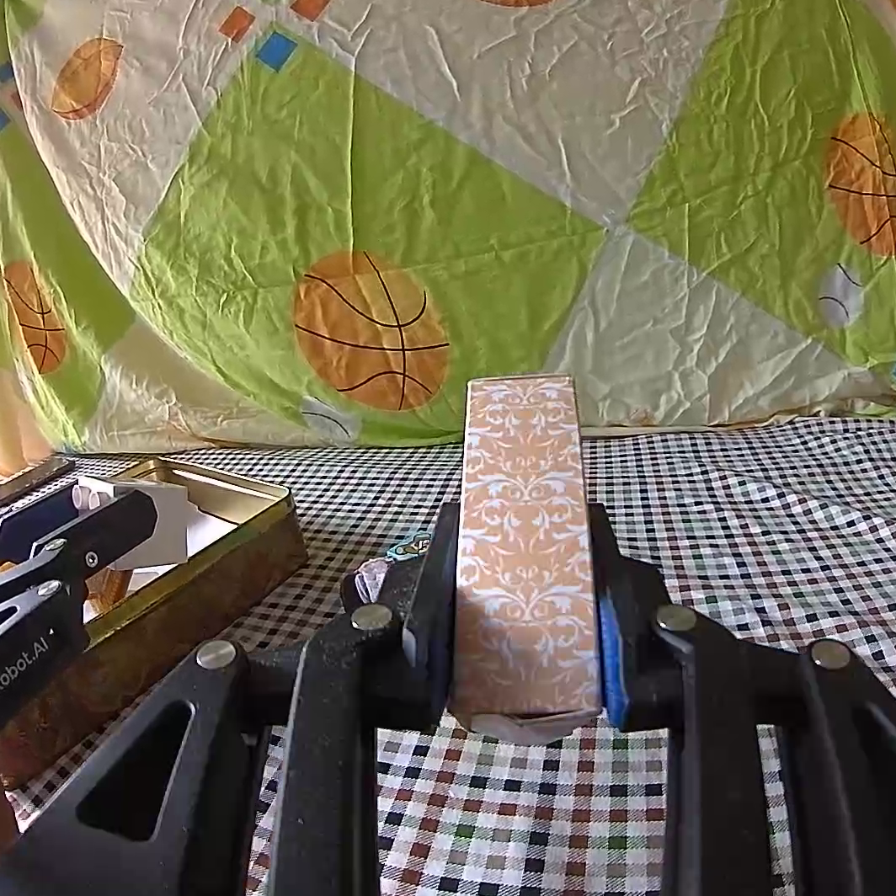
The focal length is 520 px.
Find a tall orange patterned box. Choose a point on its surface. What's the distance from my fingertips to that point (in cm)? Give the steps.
Where the fingertips would meet: pixel (522, 527), depth: about 12.9 cm
Tall orange patterned box: pixel (523, 669), depth: about 7.7 cm
Ahead = object depth - fingertip depth = 7.7 - 12.9 = -5.2 cm
Right of the fingertips: about 0.0 cm
Down from the fingertips: about 1.1 cm
Straight-line distance = sqrt(ahead^2 + right^2 + down^2) = sqrt((-5.2)^2 + 0.0^2 + 1.1^2) = 5.3 cm
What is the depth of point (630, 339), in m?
0.483
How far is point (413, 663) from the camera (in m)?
0.070
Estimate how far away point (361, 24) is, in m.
0.407
